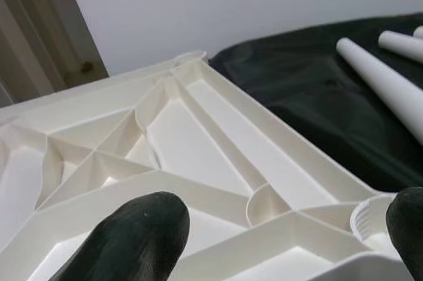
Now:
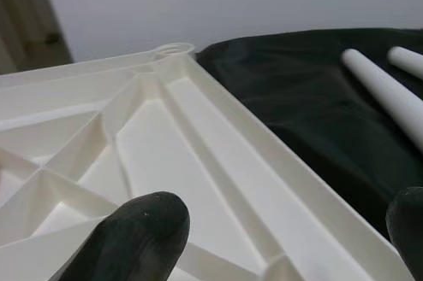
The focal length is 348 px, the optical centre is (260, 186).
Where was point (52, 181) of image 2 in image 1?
[103, 160]
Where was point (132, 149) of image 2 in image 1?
[160, 136]
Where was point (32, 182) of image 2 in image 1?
[88, 160]
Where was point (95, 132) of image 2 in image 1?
[131, 125]
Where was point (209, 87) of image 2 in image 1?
[219, 83]
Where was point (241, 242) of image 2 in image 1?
[242, 187]
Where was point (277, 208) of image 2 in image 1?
[270, 163]
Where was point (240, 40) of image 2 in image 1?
[246, 43]
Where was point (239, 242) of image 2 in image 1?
[241, 188]
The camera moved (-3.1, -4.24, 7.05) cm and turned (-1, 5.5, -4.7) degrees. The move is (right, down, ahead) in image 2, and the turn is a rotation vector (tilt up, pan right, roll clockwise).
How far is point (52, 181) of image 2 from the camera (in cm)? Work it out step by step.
Match in image 1: (103, 160)
Lens distortion: small
Corrected for the turn = (103, 160) rotated by (1, -5.5, 4.7) degrees = (64, 138)
Shift in y = 138 - 181 = -43 px
Pixels from centre = 138 - 186 = -48 px
Depth = (focal length * move down - pixels from centre * move ahead) / shift = (348 * (-4.24) - (-48) * 7.05) / (-43) = (-1475.52 - (-338.4)) / (-43) = -1137.12 / (-43) = 26.4 cm
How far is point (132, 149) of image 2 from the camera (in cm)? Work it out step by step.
Match in image 1: (160, 136)
Lens distortion: small
Corrected for the turn = (160, 136) rotated by (1, -5.5, 4.7) degrees = (127, 118)
Shift in y = 118 - 149 = -31 px
Pixels from centre = 118 - 186 = -68 px
Depth = (focal length * move down - pixels from centre * move ahead) / shift = (348 * (-4.24) - (-68) * 7.05) / (-31) = (-1475.52 - (-479.4)) / (-31) = -996.12 / (-31) = 32.1 cm
